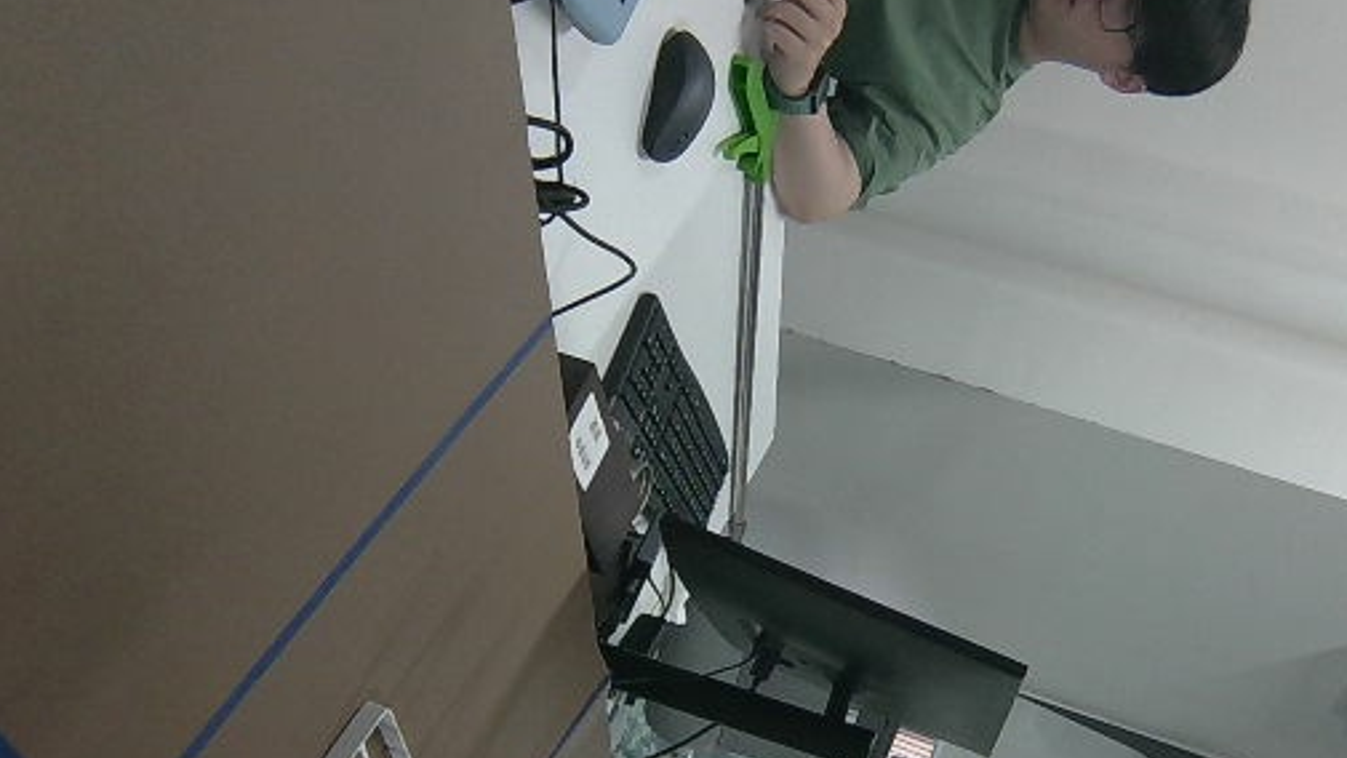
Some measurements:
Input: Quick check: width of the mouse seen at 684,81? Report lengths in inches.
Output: 2.2 inches
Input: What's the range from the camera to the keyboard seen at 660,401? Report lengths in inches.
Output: 49.4 inches
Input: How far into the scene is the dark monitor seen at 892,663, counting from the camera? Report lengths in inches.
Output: 41.9 inches
